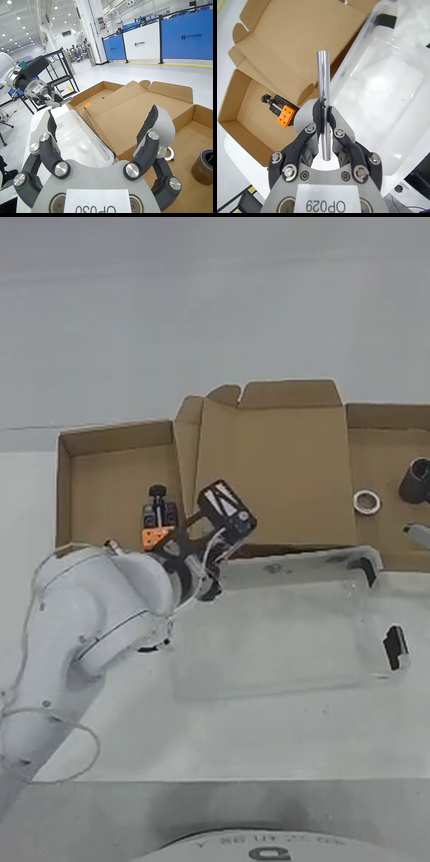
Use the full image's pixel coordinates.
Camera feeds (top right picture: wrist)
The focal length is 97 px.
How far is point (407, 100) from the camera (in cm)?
24.4
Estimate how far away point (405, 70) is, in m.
0.243
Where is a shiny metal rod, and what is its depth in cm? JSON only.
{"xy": [324, 80], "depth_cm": 11.7}
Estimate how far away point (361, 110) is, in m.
0.272
